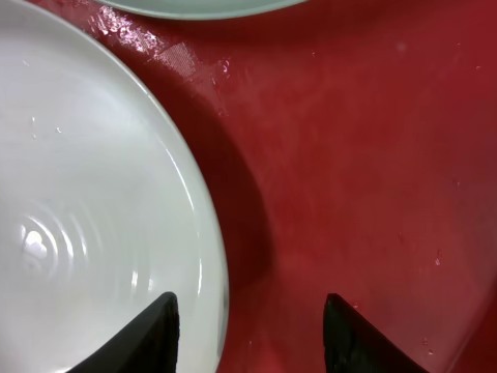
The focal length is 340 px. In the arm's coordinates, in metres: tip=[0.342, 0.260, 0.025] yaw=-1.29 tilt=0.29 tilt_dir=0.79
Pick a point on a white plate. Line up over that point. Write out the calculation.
White plate: at (48, 187)
Where the gripper would land: (262, 265)
Error right in the image ≈ -0.080 m
Error up in the image ≈ 0.028 m
Image right, in the arm's axes = (cos(yaw), sin(yaw)) = (cos(-1.29), sin(-1.29)) = (0.277, -0.961)
Image up, in the arm's axes = (-sin(yaw), cos(yaw)) = (0.961, 0.277)
Move = error right * image right + error up * image up = -0.080 * (0.277, -0.961) + 0.028 * (0.961, 0.277) = (0.005, 0.085) m
New position = tip + move = (0.342, 0.260) + (0.005, 0.085) = (0.347, 0.345) m
Length of the move = sqrt(0.005^2 + 0.085^2) = 0.085 m
Lined up already (within 0.02 m)? 0.085 >= 0.02, so no
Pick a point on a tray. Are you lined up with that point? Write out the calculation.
Tray: at (399, 155)
Where the gripper would land: (262, 265)
Error right in the image ≈ 0.045 m
Error up in the image ≈ 0.041 m
Image right, in the arm's axes = (cos(yaw), sin(yaw)) = (cos(-1.29), sin(-1.29)) = (0.277, -0.961)
Image up, in the arm's axes = (-sin(yaw), cos(yaw)) = (0.961, 0.277)
Move = error right * image right + error up * image up = 0.045 * (0.277, -0.961) + 0.041 * (0.961, 0.277) = (0.052, -0.032) m
New position = tip + move = (0.342, 0.260) + (0.052, -0.032) = (0.394, 0.228) m
Length of the move = sqrt(0.052^2 + (-0.032)^2) = 0.061 m
Lined up (within 0.02 m)? 0.061 >= 0.02, so no
